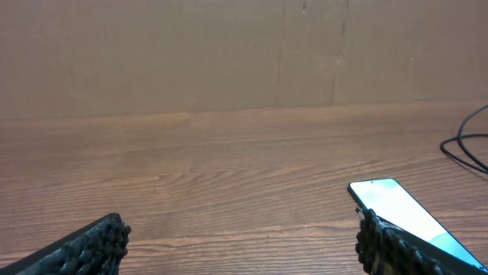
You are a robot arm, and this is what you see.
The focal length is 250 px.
Query: find the forward offset of the phone located at [380, 194] from the fingertips along the tool axis
In inches, please.
Result: 8.0
Query: Which way is the phone located at [380, 194] from the fingertips, left or right, and how far (inches)? Count right as positive.
Result: 7.5
